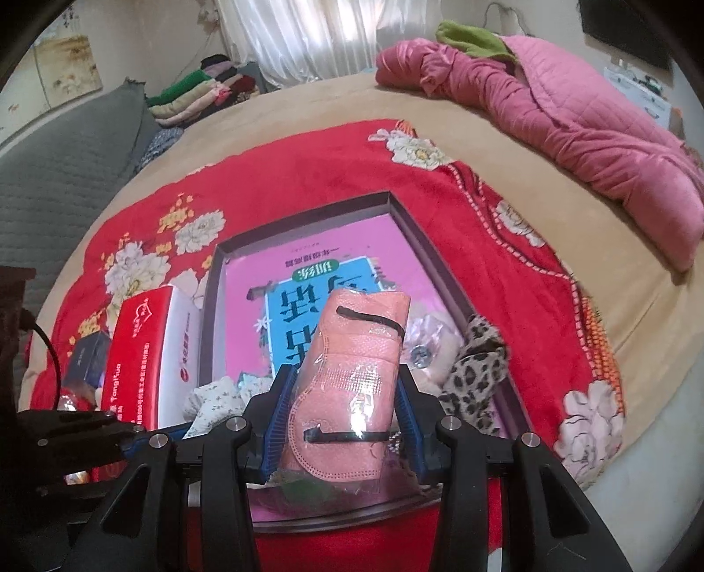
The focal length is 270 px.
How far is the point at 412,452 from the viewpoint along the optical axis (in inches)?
2.96

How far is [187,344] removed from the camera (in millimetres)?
198

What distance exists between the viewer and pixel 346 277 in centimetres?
27.2

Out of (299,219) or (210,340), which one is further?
(299,219)

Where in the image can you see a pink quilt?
(572, 110)

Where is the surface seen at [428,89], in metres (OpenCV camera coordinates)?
(0.267, -0.692, 0.658)

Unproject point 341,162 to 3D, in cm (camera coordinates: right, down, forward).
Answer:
(-0.9, -22.7, 40.4)

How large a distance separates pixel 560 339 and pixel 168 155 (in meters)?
1.387

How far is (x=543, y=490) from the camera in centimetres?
4.7

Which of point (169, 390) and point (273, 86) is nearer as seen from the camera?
point (169, 390)

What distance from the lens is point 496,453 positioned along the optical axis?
6.5cm

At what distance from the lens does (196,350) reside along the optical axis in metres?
0.210

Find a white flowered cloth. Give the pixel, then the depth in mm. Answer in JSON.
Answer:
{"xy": [216, 396], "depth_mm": 136}

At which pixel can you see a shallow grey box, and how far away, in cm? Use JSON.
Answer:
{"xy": [409, 220], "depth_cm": 27.4}

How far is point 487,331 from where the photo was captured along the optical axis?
0.459 ft

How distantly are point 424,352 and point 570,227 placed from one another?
0.302m

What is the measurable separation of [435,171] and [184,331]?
386 mm

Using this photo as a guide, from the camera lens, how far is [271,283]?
0.935 ft

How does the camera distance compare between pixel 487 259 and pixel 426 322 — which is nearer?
pixel 426 322

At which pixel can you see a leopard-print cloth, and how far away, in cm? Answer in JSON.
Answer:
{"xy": [475, 379], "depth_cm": 12.7}

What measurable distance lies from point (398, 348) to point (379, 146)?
41.7cm
